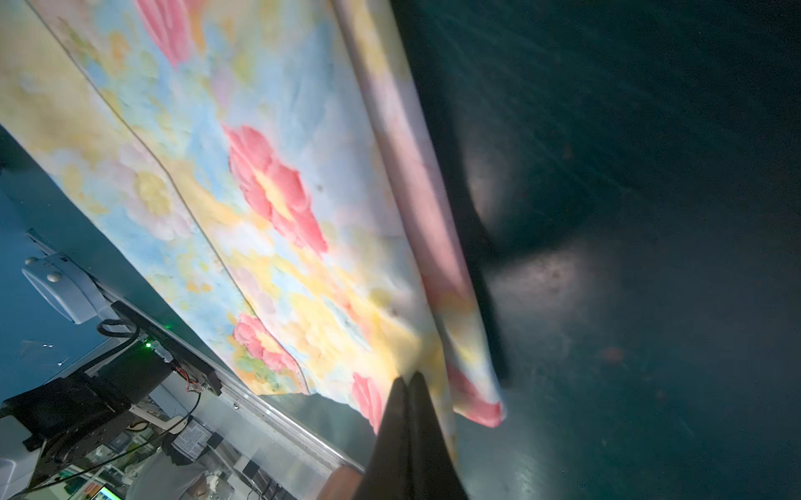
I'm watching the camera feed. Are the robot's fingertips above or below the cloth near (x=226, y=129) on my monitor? below
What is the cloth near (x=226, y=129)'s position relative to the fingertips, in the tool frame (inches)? 2.2 inches left, 2.9 inches up, 1.3 inches forward
